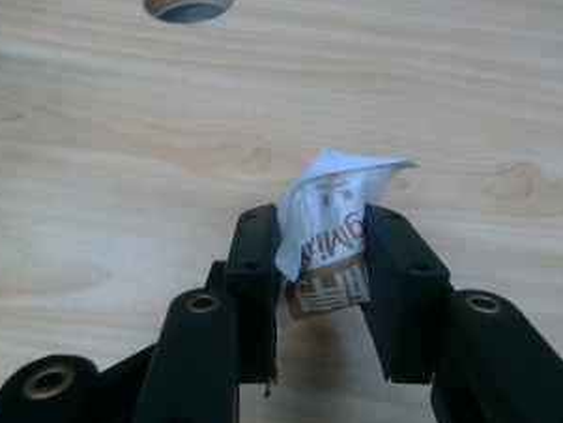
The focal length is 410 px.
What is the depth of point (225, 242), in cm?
14.1
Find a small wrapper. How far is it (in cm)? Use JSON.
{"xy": [341, 184], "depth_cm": 9.0}
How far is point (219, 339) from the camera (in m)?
0.062
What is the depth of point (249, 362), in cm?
7.8
